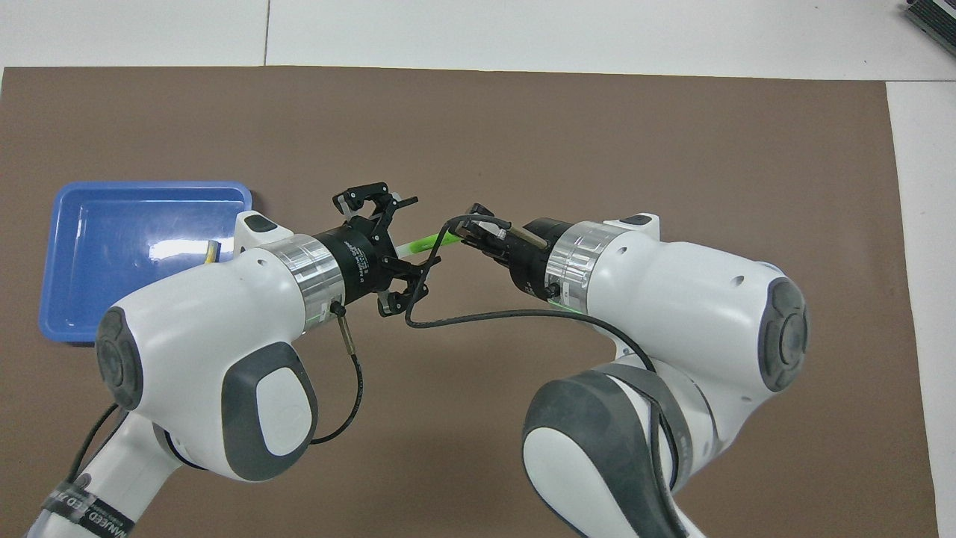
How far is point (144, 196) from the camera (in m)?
0.89
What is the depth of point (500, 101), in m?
0.93
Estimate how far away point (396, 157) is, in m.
0.91
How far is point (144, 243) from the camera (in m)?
0.88
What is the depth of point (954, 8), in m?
0.91
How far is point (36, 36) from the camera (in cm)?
93.7
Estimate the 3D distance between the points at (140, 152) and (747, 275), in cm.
97.8
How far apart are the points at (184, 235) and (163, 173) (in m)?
0.12
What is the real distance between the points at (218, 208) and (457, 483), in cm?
61.7
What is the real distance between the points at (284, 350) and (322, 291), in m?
0.06
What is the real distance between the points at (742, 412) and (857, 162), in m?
0.81
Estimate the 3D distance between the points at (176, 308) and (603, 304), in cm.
30.6
